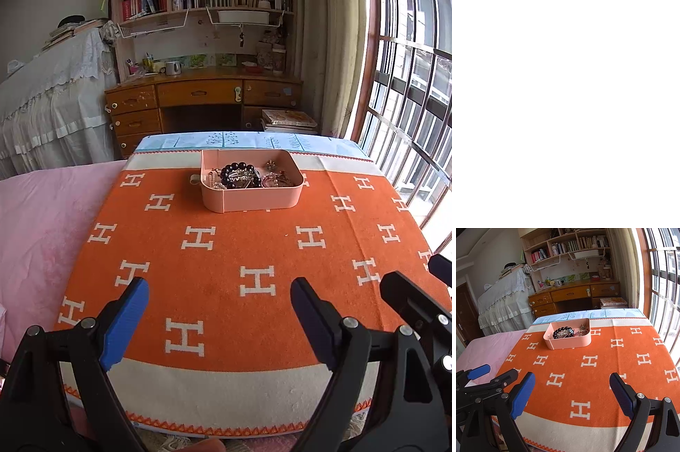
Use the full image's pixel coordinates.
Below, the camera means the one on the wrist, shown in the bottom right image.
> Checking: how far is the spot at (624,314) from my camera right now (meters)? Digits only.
0.522
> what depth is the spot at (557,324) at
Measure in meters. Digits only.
0.511
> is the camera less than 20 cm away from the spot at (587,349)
no
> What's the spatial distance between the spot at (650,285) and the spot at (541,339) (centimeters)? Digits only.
103.0
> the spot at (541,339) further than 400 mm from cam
yes
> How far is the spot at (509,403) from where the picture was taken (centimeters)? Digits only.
6.7
